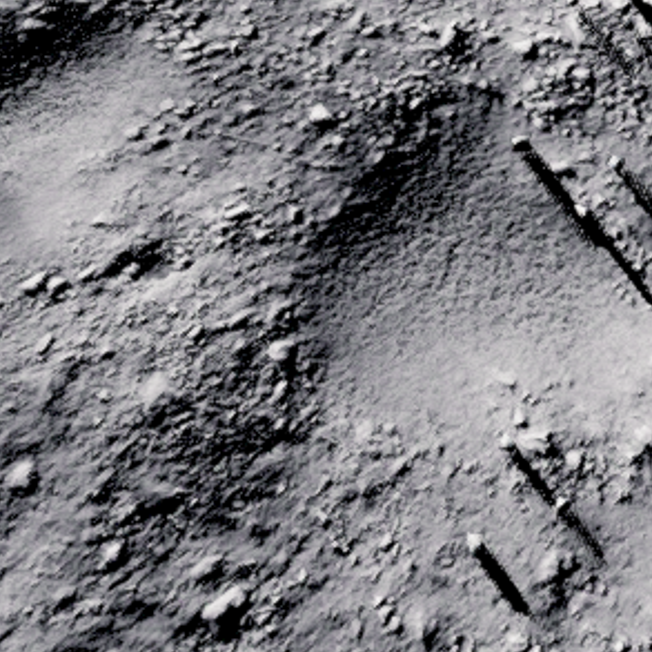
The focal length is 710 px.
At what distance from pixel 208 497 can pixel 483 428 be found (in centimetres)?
62

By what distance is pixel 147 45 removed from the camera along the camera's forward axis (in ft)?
6.93

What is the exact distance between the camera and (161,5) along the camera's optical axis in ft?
7.10

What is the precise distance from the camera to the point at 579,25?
2.20 meters

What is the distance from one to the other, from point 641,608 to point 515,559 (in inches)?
11.6

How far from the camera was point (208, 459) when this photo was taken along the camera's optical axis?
1.70 metres

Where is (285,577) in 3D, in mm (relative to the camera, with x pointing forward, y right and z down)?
(1607, -58, 496)

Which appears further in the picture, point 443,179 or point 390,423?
point 443,179

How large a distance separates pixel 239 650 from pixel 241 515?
0.80 feet

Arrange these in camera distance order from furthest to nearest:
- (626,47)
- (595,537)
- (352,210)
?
(626,47)
(352,210)
(595,537)

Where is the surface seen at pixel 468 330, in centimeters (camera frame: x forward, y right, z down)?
(180, 37, 1)

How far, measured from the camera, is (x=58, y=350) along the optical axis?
1.79 metres

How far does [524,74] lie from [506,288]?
77cm

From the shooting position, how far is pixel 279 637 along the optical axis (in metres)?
1.57

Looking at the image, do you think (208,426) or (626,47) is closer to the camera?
(208,426)

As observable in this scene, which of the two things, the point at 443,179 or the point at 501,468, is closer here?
the point at 501,468

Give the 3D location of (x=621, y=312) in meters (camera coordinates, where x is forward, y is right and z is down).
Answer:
(1.81, 0.79, -0.03)

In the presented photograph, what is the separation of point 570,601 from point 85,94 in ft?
5.78

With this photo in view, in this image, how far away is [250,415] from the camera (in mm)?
1730

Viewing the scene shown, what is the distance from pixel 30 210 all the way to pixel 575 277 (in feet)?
4.56

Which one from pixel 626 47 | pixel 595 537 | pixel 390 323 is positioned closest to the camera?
pixel 595 537

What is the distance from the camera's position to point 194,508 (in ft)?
5.45

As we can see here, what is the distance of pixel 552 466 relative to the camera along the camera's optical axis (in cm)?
167
